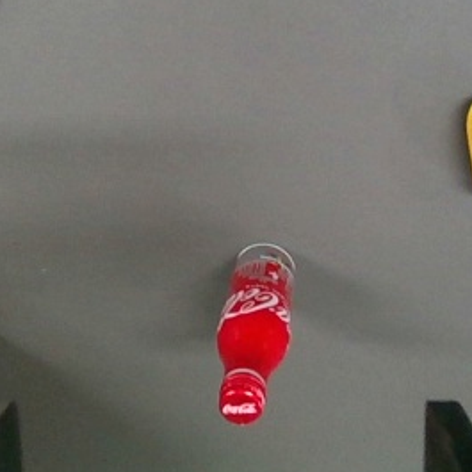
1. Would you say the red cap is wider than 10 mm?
yes
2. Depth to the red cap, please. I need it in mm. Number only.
415
